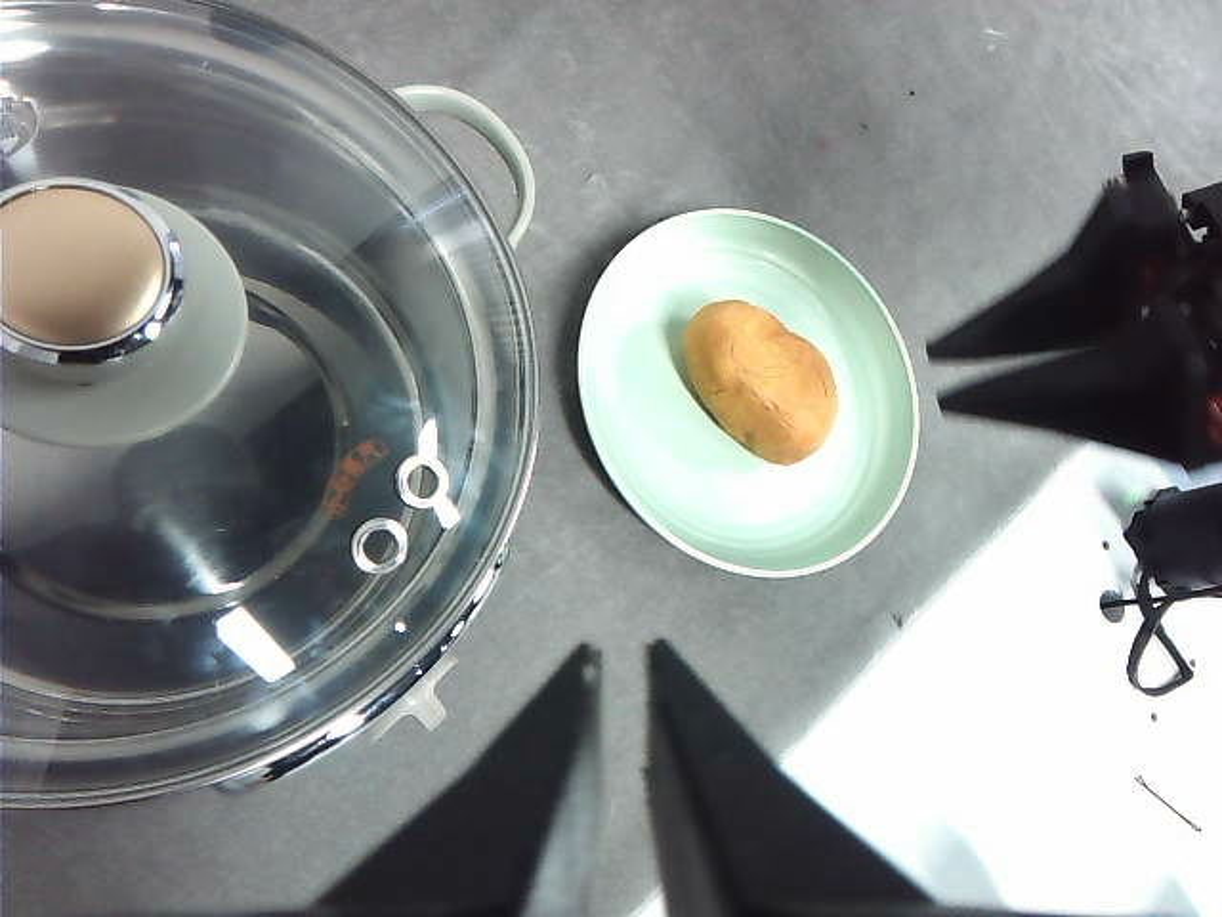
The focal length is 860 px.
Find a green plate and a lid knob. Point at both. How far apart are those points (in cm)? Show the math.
Green plate: pixel (753, 516), depth ≈ 46.7 cm
Lid knob: pixel (90, 258), depth ≈ 19.9 cm
Gap in the image plane ≈ 20.3 cm
Depth gap = 46.7 - 19.9 = 26.8 cm
Straight-line distance = √(gap in the image plane² + depth gap²) = √(20.3² + 26.8²) = 33.6 cm
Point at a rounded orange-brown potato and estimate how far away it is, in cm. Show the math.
Location: (760, 377)
Edges: (688, 327), (828, 432)
Span in pixels = √((828 - 688)² + (432 - 327)²) = 175 px
Actual span ≈ 9.2 cm
Depth = focal length · actual span / span in pixels = 860 · 9.2 / 175 = 45.2 cm
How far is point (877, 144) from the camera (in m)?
0.567
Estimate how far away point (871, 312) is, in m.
0.507
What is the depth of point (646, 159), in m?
0.501
